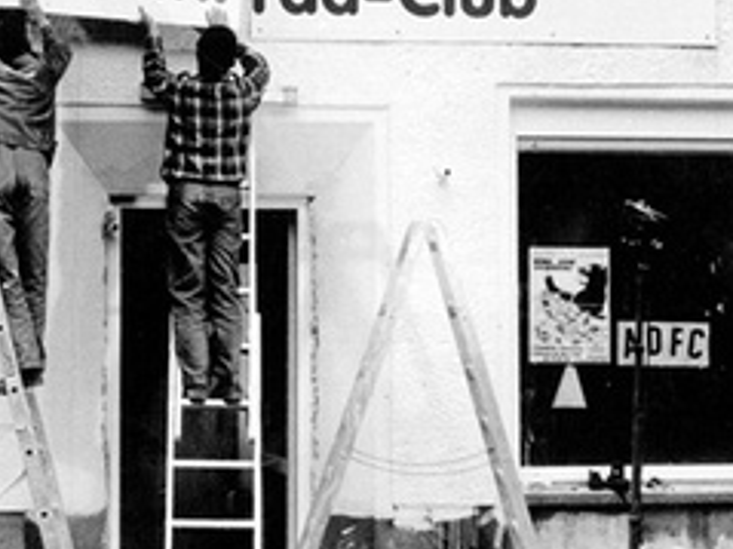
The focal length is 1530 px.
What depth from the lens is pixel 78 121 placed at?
25.8ft

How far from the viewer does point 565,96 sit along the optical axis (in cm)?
828

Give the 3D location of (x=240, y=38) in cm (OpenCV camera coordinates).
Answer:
(-65, -123, 796)

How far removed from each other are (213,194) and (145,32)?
1.04m

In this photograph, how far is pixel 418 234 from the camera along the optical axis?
26.3ft

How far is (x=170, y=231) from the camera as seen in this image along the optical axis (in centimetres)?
752

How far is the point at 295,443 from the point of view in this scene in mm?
8037

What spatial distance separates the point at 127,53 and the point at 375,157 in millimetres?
1408

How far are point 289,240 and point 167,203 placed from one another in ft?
2.74

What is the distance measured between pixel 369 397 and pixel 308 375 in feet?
2.56

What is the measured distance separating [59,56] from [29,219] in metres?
0.78

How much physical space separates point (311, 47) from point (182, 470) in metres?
2.32

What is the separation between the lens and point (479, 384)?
7.38 metres

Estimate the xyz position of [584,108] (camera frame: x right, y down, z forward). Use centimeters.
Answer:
(114, -88, 836)

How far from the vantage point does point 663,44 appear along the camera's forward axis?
8396mm

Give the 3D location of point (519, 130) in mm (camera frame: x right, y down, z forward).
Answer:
(802, -763, 8284)

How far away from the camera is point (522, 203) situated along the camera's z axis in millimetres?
8308

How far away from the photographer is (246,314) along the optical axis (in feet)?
24.9
